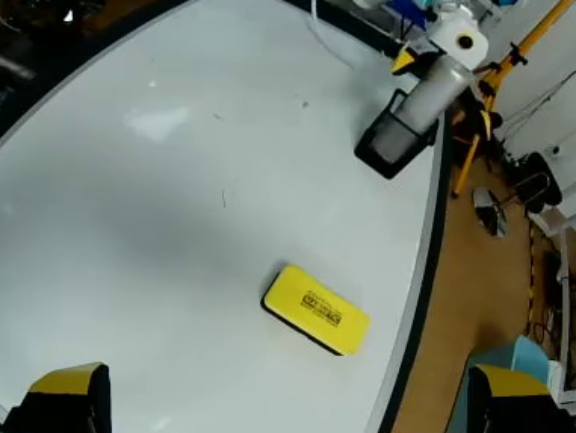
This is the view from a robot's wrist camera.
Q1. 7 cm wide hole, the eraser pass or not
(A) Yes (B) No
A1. A

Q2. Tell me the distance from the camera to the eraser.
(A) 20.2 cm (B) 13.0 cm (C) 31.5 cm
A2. C

